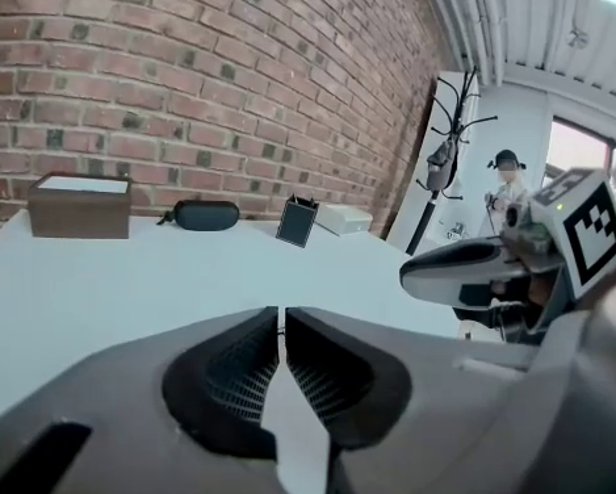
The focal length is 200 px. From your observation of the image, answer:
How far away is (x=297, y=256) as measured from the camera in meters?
0.507

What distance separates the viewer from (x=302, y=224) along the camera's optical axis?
531 mm

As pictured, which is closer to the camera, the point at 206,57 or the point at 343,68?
the point at 206,57

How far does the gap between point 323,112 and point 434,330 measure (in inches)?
28.59

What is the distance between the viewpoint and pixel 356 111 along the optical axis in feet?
2.328

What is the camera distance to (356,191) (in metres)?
0.997

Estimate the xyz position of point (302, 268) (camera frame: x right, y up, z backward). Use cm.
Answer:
(-1.2, -5.1, -46.9)

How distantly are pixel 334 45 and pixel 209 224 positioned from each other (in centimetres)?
72.6

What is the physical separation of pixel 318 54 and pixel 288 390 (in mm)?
828

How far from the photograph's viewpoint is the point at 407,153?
1.230 metres

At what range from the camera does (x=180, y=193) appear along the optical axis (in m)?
0.439

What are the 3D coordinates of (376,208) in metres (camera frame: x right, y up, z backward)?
(0.449, 0.243, -1.258)

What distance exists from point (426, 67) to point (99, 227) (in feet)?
5.989

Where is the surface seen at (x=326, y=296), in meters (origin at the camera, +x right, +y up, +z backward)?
(0.037, -0.099, -0.404)

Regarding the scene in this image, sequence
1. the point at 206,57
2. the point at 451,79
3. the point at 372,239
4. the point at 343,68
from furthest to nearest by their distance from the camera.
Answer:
1. the point at 451,79
2. the point at 372,239
3. the point at 343,68
4. the point at 206,57

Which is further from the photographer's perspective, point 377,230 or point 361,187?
point 377,230

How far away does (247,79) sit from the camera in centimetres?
38.6

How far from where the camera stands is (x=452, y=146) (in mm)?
841

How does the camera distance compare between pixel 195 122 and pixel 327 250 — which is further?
pixel 327 250

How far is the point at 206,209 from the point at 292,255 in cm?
24.0

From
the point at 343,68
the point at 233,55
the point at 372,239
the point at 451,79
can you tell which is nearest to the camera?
the point at 233,55

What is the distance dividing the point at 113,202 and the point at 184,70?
333mm

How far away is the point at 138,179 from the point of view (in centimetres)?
34.8
